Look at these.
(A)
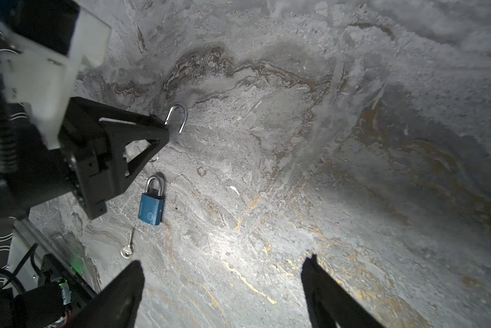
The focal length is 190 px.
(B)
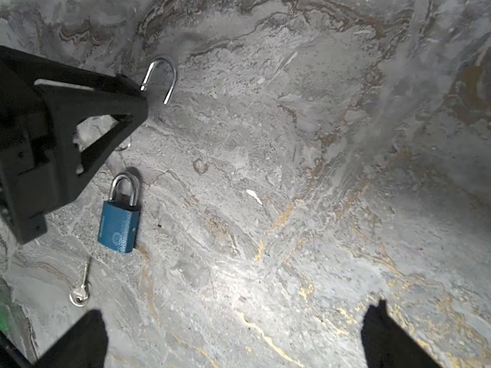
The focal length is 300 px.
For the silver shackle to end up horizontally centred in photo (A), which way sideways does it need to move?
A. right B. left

A.

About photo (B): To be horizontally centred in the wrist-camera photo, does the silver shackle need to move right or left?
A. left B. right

B.

